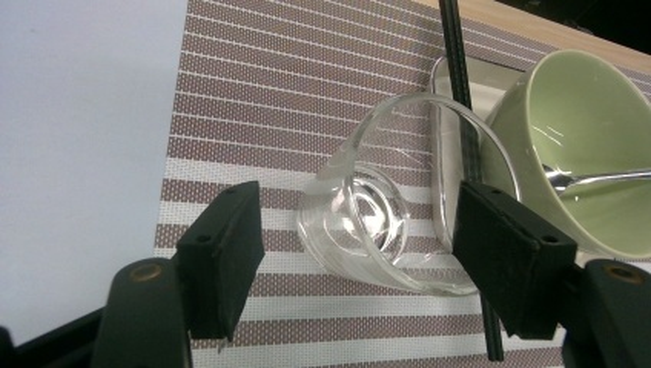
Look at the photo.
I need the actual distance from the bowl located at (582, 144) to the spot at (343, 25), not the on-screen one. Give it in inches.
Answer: Approx. 7.4 in.
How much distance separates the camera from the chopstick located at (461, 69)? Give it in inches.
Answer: Approx. 8.9 in.
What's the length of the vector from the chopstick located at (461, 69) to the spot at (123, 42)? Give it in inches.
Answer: Approx. 8.1 in.
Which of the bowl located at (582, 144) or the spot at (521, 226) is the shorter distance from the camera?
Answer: The spot at (521, 226).
